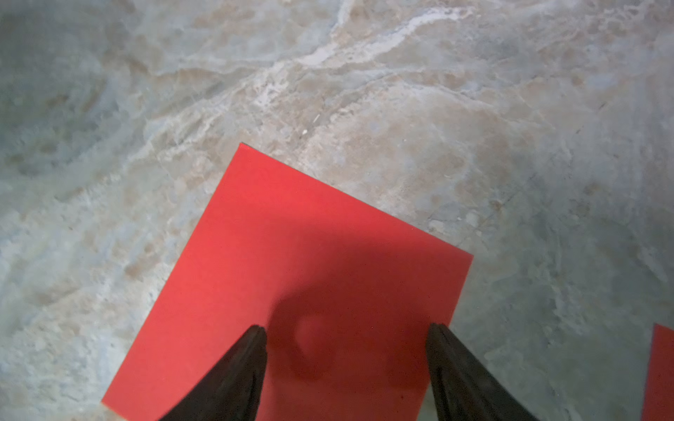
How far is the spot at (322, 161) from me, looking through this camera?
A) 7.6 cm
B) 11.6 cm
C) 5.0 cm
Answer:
B
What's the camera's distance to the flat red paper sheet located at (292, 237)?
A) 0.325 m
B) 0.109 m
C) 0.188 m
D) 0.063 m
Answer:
B
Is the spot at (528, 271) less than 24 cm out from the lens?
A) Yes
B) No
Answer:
A
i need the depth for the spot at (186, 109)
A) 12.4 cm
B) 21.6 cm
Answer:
A
